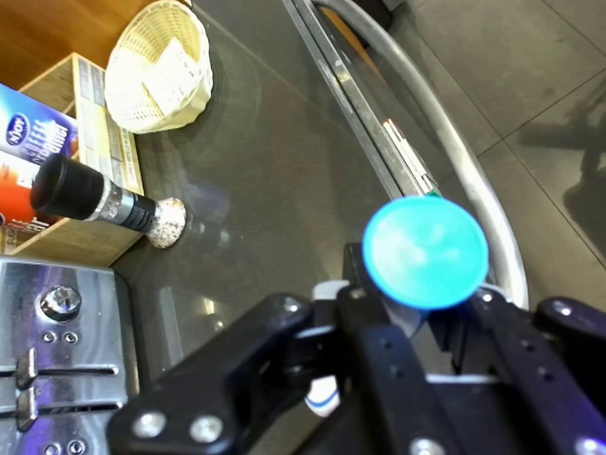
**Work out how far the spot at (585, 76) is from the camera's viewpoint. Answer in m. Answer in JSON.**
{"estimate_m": 1.159}

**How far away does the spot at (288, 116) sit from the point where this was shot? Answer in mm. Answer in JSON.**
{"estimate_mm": 477}

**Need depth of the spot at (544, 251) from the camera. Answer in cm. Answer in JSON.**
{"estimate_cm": 109.9}

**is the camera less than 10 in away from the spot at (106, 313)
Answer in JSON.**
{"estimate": false}

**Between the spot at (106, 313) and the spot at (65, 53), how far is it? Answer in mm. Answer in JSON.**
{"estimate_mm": 406}

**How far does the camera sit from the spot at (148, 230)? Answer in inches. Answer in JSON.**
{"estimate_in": 20.3}

